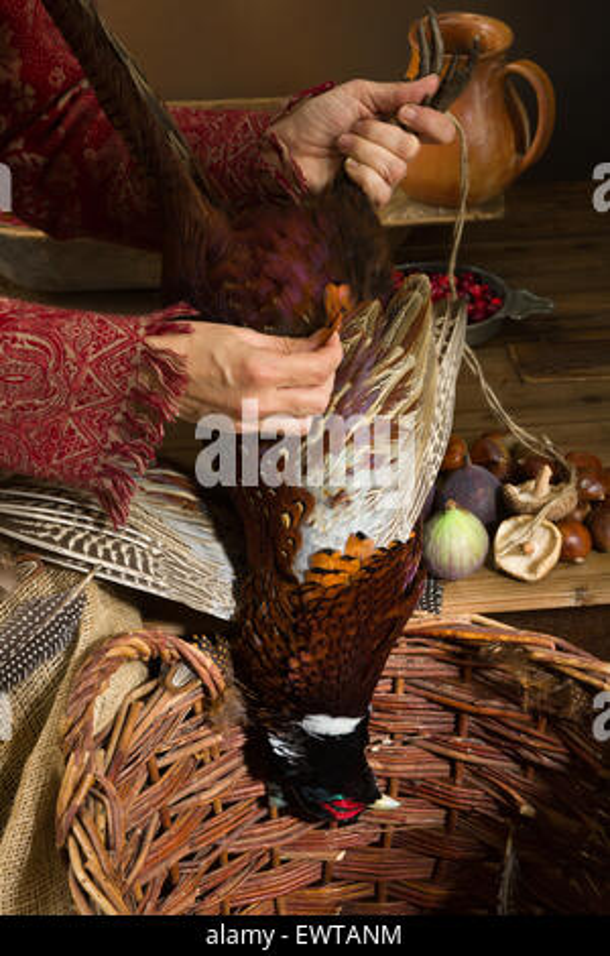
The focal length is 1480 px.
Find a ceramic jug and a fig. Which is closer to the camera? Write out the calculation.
Ceramic jug: at (484, 116), depth ≈ 131.2 cm
Fig: at (454, 544), depth ≈ 108.4 cm
Depths: 108.4 < 131.2
Closer: fig
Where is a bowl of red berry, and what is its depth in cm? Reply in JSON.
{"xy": [478, 297], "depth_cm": 132.6}
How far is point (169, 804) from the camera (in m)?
0.981
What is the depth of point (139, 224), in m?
1.086
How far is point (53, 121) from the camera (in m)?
1.077
